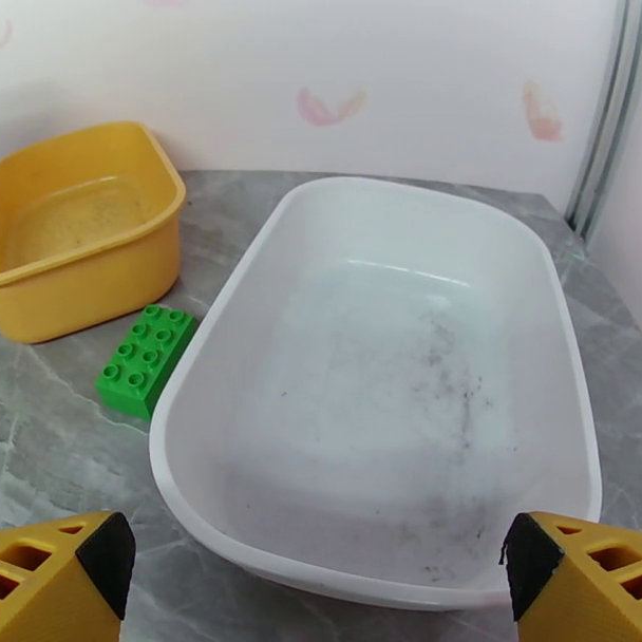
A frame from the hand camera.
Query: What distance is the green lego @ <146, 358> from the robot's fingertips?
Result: 0.161 m
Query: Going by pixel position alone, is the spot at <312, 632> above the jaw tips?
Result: No
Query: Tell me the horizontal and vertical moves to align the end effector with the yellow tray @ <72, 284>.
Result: 0.139 m to the left, then 0.002 m up
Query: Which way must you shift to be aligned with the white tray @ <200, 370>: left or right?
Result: Left
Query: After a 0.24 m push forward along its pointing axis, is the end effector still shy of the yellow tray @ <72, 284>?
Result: No
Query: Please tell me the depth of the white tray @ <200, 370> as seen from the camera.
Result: 0.165 m
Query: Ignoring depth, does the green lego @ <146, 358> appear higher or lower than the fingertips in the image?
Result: Higher
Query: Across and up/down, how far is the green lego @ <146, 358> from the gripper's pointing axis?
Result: 0.090 m to the left, then 0.032 m down
